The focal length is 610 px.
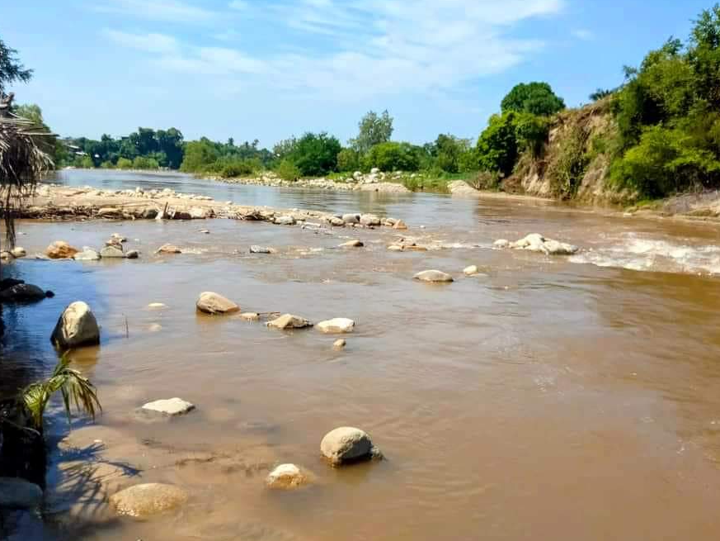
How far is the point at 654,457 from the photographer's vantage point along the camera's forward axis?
4.84 m

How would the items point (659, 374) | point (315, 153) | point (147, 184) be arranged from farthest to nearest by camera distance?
point (315, 153) → point (147, 184) → point (659, 374)

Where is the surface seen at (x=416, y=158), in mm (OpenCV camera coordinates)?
(6984, -14059, 76947)

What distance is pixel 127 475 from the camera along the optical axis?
417 cm

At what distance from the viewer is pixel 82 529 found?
351cm

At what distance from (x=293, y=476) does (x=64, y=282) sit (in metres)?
8.57

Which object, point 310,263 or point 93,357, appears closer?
point 93,357

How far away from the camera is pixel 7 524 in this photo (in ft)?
11.5

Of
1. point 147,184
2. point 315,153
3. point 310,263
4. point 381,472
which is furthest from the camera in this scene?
point 315,153

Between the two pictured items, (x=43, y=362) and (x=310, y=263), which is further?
(x=310, y=263)

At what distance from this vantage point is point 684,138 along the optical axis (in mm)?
28801

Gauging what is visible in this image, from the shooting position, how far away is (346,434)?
177 inches

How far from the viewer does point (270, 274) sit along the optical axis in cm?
1261

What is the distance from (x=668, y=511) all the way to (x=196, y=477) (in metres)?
3.16

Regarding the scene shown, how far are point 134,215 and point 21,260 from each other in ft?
32.3

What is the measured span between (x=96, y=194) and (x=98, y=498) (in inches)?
1160

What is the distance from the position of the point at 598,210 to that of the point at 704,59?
8625 mm

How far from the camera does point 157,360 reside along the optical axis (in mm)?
6691

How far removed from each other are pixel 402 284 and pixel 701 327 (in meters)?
4.99

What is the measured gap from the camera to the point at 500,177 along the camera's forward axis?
53.4 m

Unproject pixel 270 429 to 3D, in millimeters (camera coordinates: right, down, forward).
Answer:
(-750, 1326, 5028)

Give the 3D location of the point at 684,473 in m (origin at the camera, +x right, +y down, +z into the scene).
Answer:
(2.39, 1.50, 4.60)

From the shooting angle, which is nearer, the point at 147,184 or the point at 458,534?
the point at 458,534
